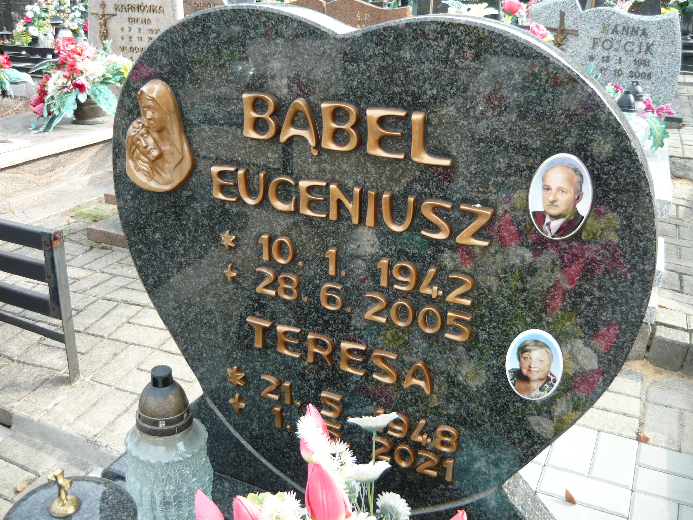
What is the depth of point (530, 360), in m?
0.886
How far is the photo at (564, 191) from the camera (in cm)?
79.8
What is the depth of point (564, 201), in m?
0.793
